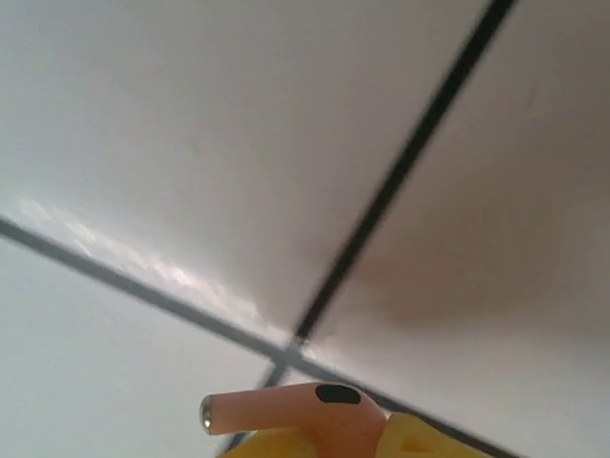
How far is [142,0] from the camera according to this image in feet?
0.30

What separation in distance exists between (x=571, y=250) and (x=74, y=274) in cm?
10.0

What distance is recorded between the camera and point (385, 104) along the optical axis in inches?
3.72

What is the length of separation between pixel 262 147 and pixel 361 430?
0.171 ft

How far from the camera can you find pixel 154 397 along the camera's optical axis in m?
0.12

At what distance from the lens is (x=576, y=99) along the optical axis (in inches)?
3.62

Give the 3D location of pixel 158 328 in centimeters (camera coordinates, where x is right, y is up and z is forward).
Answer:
(-3.1, -2.1, 11.4)

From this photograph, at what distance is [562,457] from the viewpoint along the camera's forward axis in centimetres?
12.0

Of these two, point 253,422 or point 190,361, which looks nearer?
point 253,422

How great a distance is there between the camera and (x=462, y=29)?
0.09 m

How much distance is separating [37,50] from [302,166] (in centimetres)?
5.0

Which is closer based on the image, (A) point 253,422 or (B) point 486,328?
(A) point 253,422

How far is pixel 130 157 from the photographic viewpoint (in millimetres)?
101

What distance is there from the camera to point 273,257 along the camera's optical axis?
106 millimetres

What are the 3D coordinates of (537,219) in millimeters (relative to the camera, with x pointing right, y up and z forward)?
(45, 2, 100)

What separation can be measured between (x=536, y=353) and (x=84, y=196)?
97mm

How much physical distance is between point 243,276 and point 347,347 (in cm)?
2.7

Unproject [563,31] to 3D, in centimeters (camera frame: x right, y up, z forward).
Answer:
(4.3, 3.3, 8.8)

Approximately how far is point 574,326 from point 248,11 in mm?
88

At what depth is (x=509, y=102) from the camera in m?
0.09
